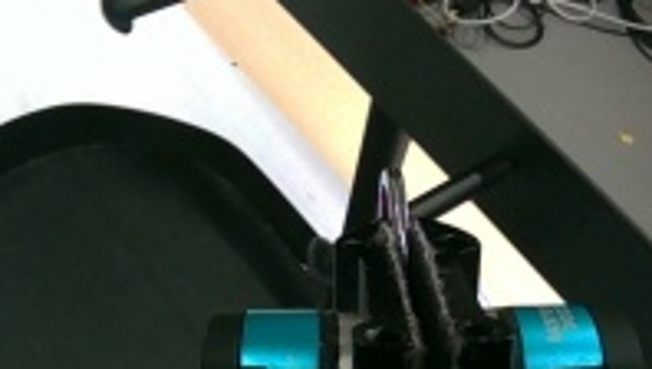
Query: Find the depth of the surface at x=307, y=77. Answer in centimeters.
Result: 40.8cm
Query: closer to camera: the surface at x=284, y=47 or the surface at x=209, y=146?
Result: the surface at x=209, y=146
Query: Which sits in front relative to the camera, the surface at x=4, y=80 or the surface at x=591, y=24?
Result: the surface at x=4, y=80
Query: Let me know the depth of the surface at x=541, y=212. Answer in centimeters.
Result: 12.8cm
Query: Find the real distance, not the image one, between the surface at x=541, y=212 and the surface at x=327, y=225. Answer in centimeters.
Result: 21.1cm
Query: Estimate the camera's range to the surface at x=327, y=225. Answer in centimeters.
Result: 33.6cm
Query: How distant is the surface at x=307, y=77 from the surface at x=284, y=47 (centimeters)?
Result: 2.4cm
